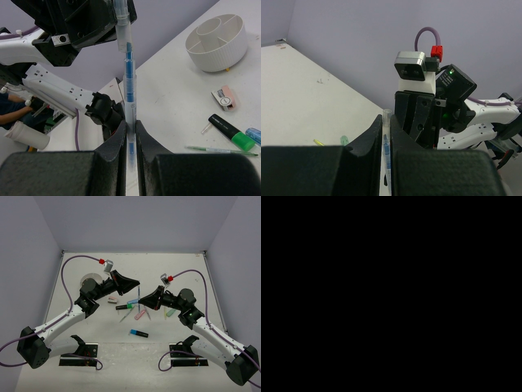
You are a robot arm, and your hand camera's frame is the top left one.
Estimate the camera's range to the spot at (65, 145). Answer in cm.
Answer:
approx. 74.4 centimetres
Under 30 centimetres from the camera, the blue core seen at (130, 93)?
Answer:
yes
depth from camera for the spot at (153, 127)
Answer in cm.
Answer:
approx. 49.4 centimetres
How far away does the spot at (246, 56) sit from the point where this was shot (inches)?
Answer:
approx. 17.1 inches
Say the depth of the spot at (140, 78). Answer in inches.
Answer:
approx. 27.2 inches
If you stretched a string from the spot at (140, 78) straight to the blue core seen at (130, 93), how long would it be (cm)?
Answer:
approx. 57.3 centimetres
